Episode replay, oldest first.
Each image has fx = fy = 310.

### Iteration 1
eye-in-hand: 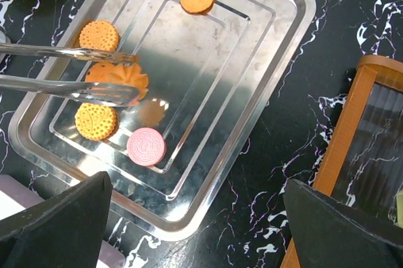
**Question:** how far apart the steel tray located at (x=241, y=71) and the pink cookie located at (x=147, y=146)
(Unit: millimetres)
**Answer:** 145 millimetres


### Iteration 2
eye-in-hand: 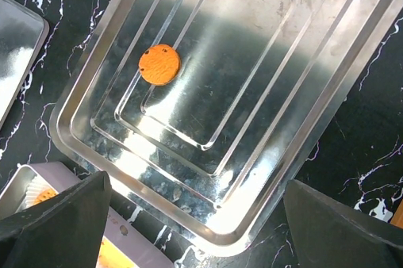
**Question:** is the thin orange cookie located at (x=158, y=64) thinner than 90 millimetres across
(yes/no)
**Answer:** Yes

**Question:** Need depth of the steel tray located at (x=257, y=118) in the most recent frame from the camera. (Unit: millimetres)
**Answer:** 311 millimetres

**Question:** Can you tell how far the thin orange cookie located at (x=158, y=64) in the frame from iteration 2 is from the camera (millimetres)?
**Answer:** 324 millimetres

